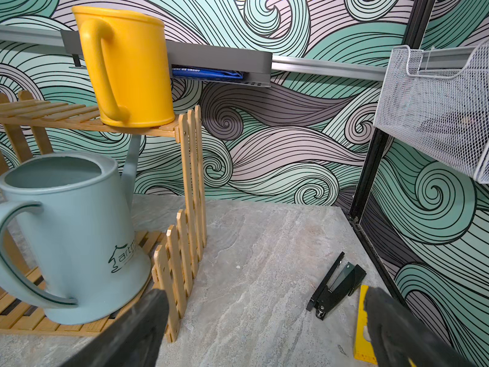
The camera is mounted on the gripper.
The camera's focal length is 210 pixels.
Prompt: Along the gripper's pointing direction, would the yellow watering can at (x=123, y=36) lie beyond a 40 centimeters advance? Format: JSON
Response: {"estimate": false}

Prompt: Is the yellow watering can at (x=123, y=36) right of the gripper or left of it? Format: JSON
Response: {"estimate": "left"}

